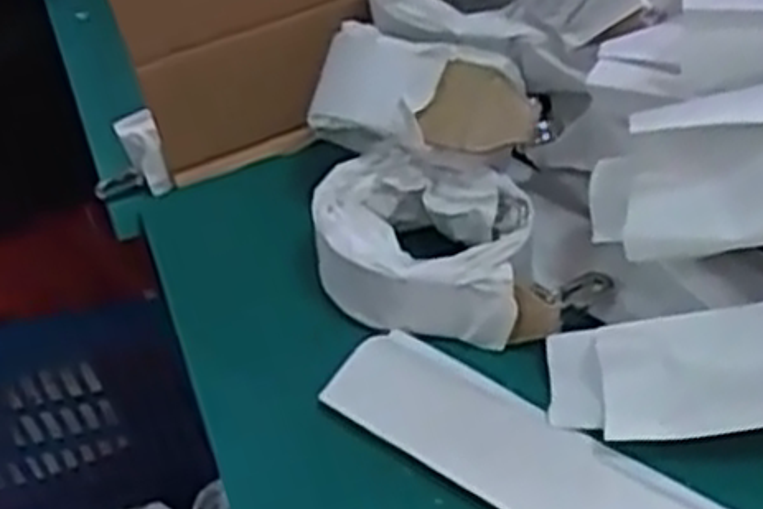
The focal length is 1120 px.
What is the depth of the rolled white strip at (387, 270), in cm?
53.0
